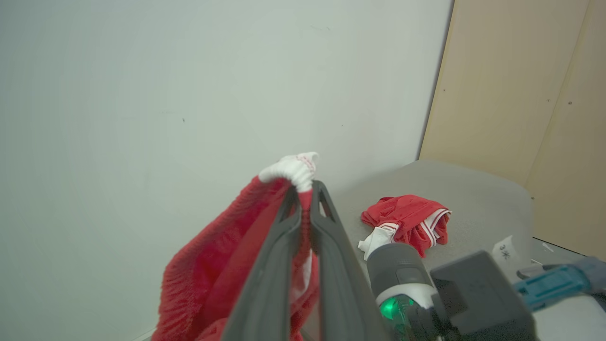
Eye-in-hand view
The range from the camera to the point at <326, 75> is 0.719 meters.
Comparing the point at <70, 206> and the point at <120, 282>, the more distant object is the point at <120, 282>.
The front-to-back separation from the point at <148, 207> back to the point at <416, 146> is 0.958 meters.
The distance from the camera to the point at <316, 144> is 0.791 meters.
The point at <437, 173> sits 1.021 meters from the camera.
